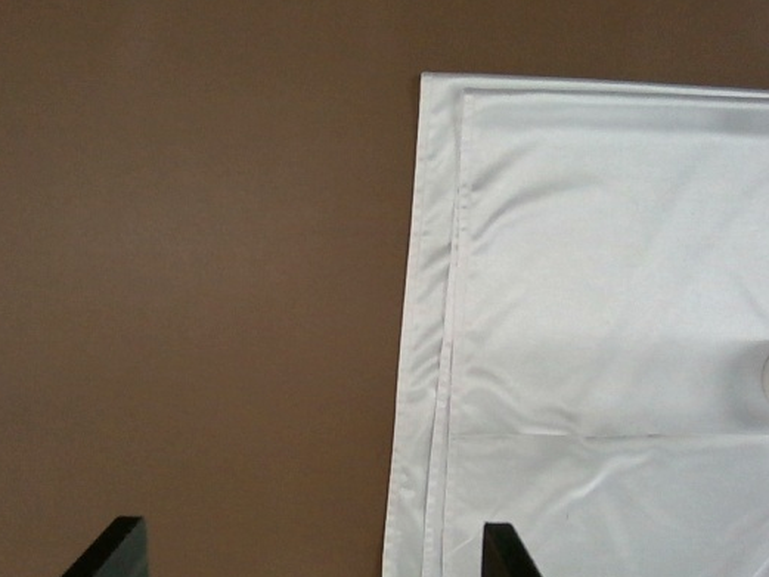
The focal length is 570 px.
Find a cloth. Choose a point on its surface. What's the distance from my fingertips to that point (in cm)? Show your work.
Where the fingertips would meet: pixel (315, 548), depth ≈ 16.4 cm
Cloth: pixel (614, 241), depth ≈ 58.7 cm
Forward = object depth - fingertip depth = 58.7 - 16.4 = 42.3 cm
Right of the fingertips ≈ 28.2 cm
Down from the fingertips ≈ -15.6 cm
Straight-line distance = √(forward² + right² + down²) = √(42.3² + 28.2² + (-15.6)²) = 53.2 cm
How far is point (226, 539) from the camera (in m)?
0.622
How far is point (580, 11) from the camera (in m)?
0.569
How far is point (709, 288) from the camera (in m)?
0.590
